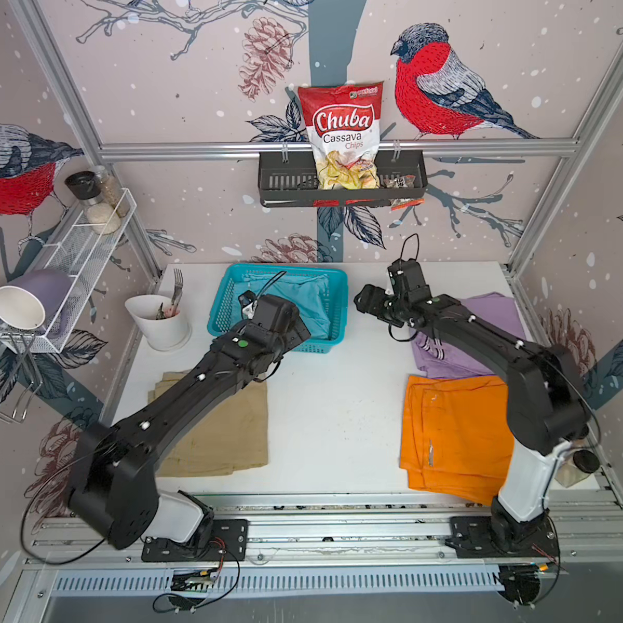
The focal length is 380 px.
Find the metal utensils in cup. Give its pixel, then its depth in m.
(172, 309), 1.020 m
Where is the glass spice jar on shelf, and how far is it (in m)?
(113, 191), 0.875 m
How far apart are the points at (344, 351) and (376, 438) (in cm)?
24.5
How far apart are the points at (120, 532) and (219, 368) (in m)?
0.22
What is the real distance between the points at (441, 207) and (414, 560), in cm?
90.6
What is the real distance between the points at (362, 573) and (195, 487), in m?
0.38
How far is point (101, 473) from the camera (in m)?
0.45
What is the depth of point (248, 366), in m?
0.58
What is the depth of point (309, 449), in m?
0.87
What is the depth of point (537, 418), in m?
0.51
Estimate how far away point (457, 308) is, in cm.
66.8
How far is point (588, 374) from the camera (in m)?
0.95
